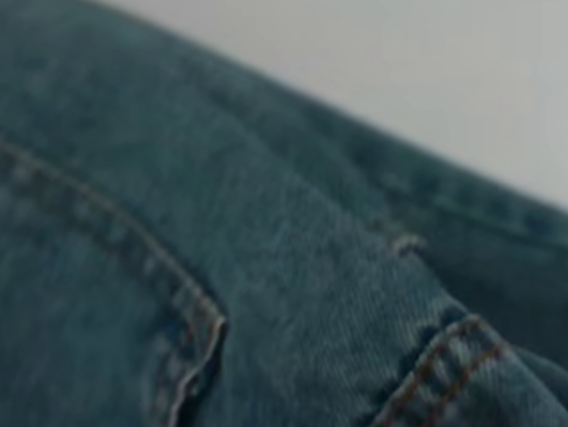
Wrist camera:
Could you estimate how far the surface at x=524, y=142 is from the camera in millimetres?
~328 millimetres

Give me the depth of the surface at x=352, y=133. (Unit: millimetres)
~293 millimetres

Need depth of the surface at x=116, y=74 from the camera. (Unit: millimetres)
~250 millimetres

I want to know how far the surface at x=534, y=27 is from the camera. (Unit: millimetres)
~345 millimetres

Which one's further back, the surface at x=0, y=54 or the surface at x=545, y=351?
the surface at x=545, y=351

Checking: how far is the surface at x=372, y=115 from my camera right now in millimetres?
~313 millimetres

